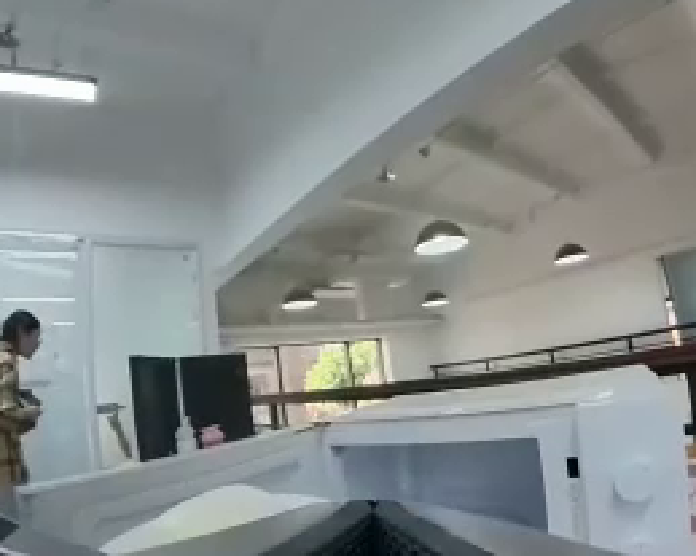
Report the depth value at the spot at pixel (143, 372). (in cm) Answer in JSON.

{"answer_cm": 152.5}

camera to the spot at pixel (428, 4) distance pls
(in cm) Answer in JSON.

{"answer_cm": 168.1}

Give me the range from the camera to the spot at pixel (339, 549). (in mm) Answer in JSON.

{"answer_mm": 86}

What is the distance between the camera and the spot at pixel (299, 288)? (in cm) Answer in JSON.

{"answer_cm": 512.4}

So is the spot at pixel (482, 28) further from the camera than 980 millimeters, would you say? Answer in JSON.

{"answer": true}

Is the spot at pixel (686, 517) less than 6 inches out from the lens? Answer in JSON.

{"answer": false}

